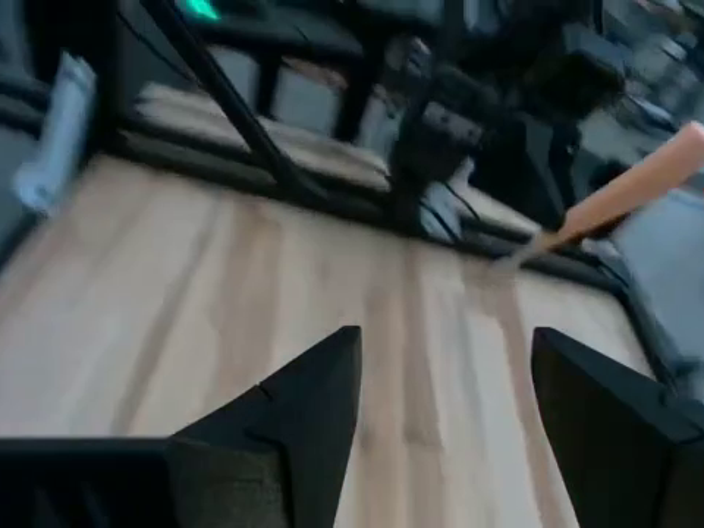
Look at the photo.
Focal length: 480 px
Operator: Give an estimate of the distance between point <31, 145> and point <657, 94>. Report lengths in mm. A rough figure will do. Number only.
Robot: 5018
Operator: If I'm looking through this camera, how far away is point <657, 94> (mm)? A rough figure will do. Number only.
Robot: 4134
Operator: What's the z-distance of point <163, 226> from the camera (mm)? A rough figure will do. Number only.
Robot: 522
